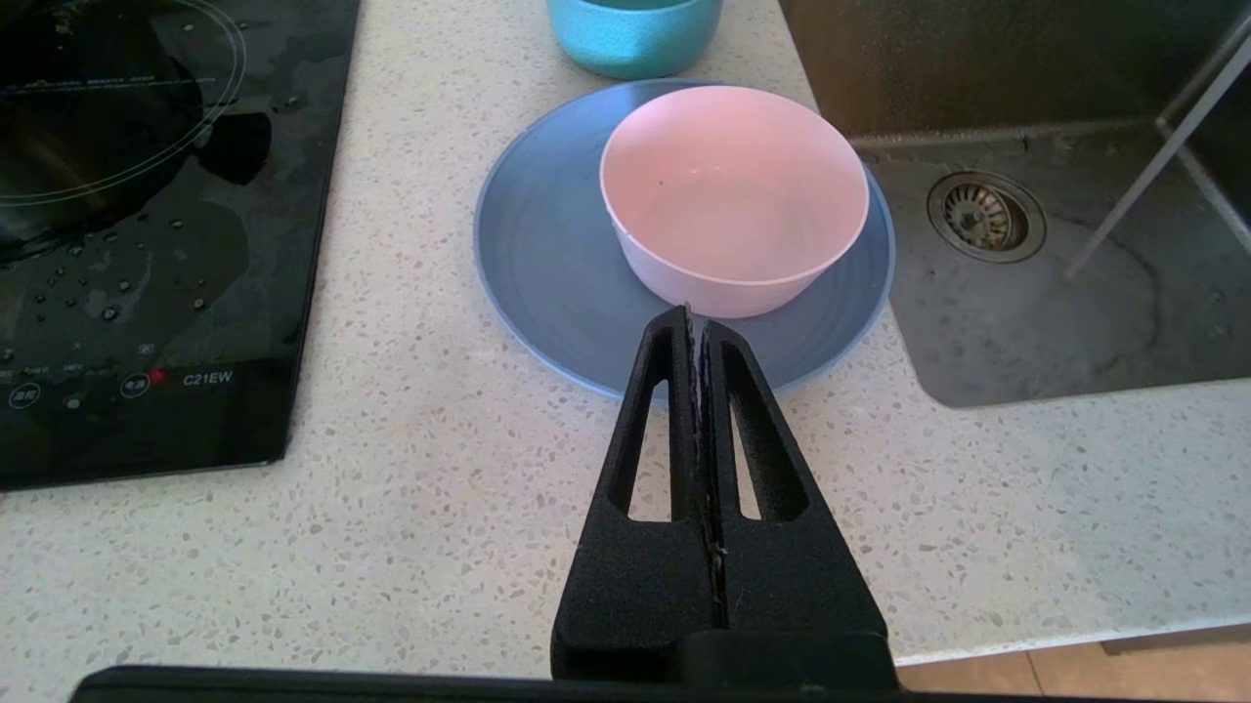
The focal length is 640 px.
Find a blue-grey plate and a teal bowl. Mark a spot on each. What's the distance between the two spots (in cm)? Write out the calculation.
Blue-grey plate: at (571, 299), depth ≈ 30.1 cm
Teal bowl: at (636, 40), depth ≈ 35.7 cm
Offset across the image ≈ 15.5 cm
Depth offset = 35.7 - 30.1 = 5.6 cm
Straight-line distance = √(offset across the image² + depth offset²) = √(15.5² + 5.6²) = 16.5 cm
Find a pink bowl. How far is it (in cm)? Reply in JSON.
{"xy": [731, 172], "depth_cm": 33.0}
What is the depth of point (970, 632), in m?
0.246
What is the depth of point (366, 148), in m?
0.359
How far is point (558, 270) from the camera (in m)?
0.310
